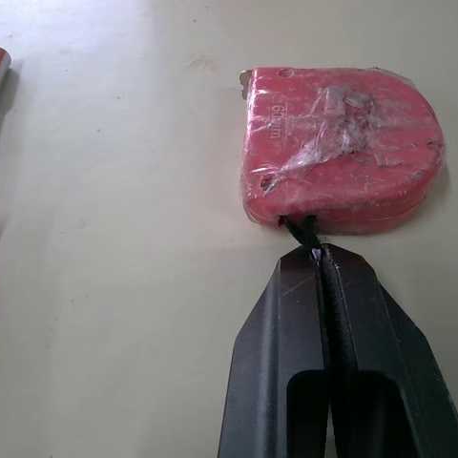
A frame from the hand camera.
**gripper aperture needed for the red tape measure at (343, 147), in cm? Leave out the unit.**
5.5

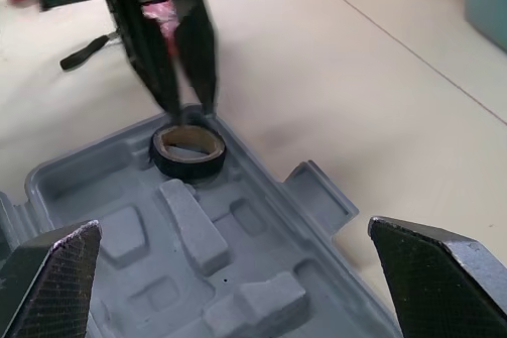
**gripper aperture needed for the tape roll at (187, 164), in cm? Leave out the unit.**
4.5

